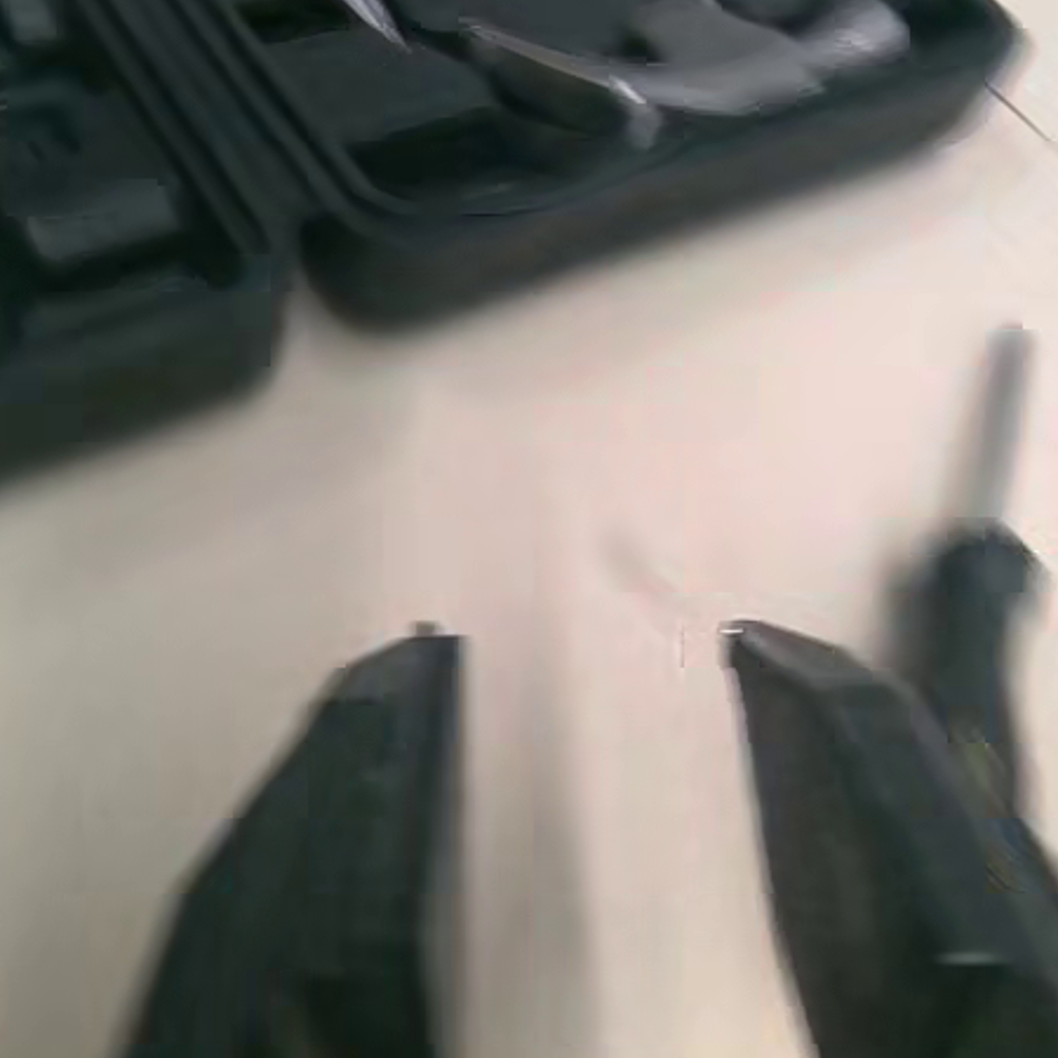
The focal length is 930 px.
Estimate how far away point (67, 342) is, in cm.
13.6
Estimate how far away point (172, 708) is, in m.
0.14
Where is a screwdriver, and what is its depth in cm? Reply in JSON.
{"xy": [981, 579], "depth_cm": 15.7}
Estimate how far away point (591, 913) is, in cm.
13.4
